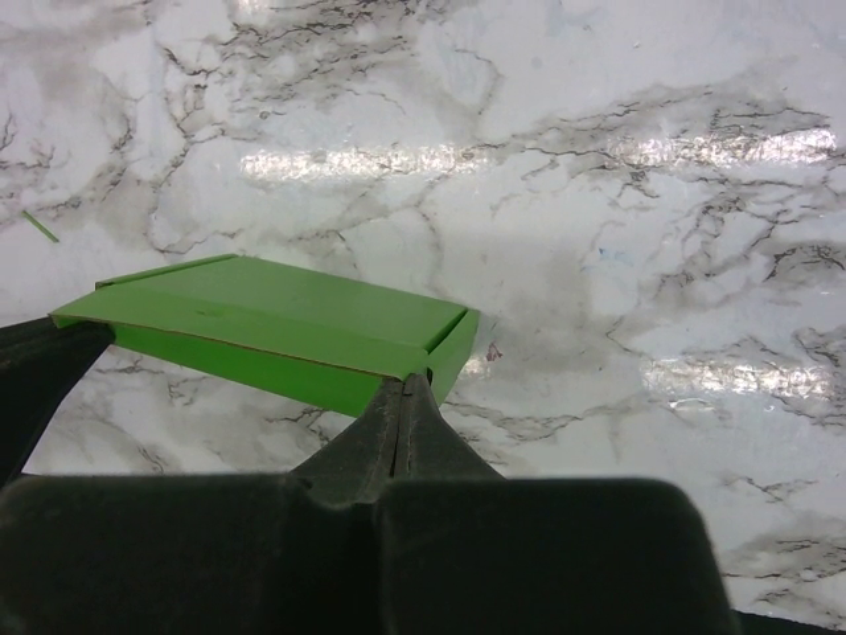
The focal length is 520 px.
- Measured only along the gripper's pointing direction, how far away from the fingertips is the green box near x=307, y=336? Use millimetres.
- Looks like 26 millimetres.
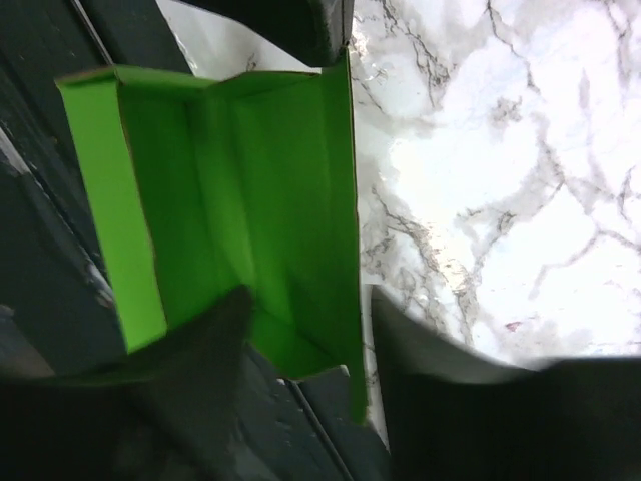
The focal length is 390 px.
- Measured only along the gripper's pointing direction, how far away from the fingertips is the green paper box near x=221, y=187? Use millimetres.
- Looks like 63 millimetres.
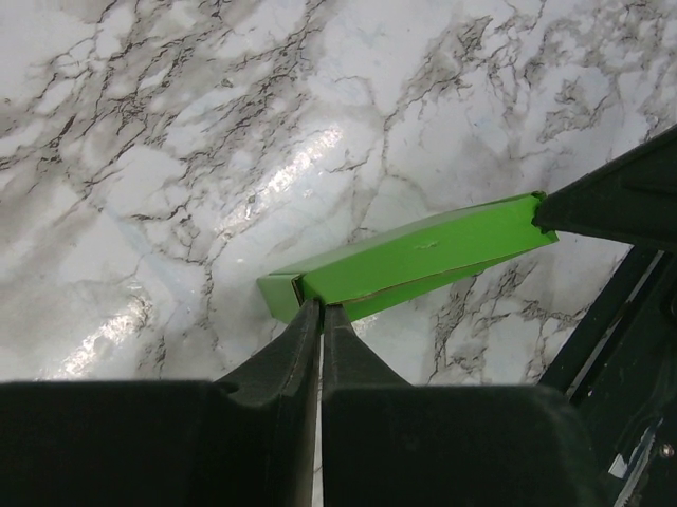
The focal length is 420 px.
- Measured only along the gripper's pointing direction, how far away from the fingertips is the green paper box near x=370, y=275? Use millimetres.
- Looks like 11 millimetres.
